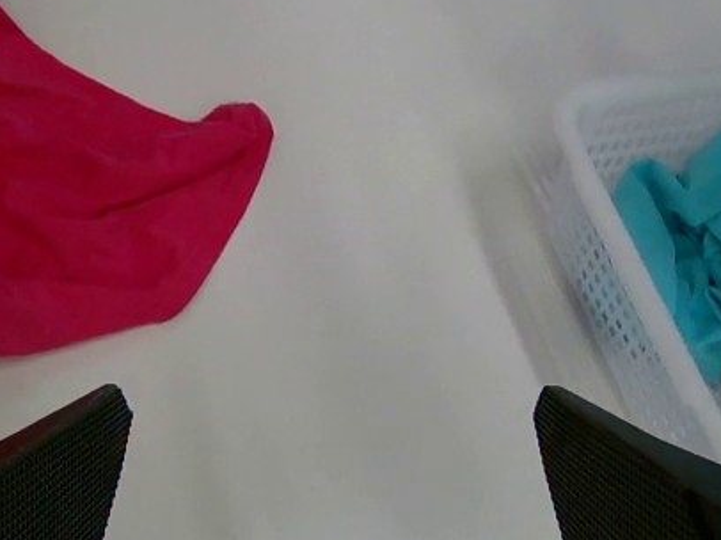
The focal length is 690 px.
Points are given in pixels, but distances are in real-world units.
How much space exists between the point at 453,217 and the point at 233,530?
25.6 cm

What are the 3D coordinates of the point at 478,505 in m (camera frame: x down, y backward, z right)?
(0.136, -0.393, 0.068)

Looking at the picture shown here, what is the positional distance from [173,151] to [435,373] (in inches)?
8.45

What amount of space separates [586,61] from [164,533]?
0.497 metres

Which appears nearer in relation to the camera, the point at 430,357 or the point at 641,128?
the point at 430,357

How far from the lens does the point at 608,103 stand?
431 millimetres

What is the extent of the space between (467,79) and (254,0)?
178mm

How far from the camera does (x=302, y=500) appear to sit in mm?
373

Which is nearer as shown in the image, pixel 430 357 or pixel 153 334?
pixel 153 334

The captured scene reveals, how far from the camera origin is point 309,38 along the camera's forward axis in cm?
54.5

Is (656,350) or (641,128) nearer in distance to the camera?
(656,350)

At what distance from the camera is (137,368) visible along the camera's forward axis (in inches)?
15.30

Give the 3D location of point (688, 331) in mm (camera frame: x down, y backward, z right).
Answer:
(39, -443, 208)

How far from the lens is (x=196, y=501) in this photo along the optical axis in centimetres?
36.0

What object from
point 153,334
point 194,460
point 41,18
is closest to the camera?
point 194,460

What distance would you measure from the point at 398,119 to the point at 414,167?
1.72 inches

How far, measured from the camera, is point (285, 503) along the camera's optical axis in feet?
1.214

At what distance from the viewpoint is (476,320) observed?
453 millimetres

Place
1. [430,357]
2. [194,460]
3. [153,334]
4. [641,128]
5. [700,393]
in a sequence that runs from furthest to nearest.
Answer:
1. [641,128]
2. [430,357]
3. [153,334]
4. [194,460]
5. [700,393]

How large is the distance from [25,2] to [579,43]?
1.451 ft

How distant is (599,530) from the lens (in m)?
0.117

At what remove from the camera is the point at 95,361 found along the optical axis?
1.263 ft

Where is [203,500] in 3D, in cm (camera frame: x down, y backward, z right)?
(12.4, -36.1, -8.5)
